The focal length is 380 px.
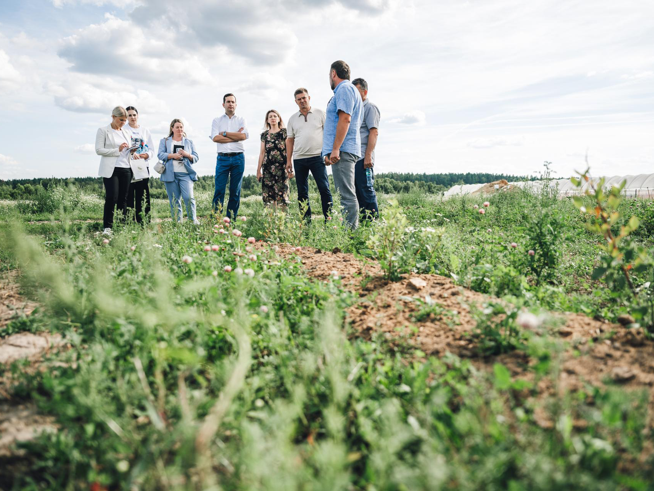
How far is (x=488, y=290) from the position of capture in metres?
3.16

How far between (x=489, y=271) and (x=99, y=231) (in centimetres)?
652

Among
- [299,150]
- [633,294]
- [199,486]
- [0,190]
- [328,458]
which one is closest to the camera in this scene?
[328,458]

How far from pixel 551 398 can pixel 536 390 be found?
0.06 meters

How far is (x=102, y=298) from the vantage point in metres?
1.80

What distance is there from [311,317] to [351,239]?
98.7 inches

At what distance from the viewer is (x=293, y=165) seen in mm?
6285

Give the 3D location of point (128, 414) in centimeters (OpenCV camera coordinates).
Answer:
(-82, 70, 156)

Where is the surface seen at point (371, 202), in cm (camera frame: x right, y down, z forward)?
(71, -69, 607)

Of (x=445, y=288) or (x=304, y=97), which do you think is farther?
(x=304, y=97)

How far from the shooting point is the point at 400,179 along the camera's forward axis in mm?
51688

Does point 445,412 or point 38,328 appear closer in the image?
point 445,412

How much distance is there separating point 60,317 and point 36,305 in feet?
3.57

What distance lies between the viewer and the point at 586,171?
2518mm

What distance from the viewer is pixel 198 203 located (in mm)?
12930

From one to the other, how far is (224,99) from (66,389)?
6.39 metres

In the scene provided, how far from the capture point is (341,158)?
5.44m

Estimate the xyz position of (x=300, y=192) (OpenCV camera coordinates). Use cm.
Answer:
(-45, -89, 638)

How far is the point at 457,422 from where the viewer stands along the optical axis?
1416mm

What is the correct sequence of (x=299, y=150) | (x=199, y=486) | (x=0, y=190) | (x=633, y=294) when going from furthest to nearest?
(x=0, y=190) > (x=299, y=150) > (x=633, y=294) > (x=199, y=486)

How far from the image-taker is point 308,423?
171 centimetres

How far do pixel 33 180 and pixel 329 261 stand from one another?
37889 mm
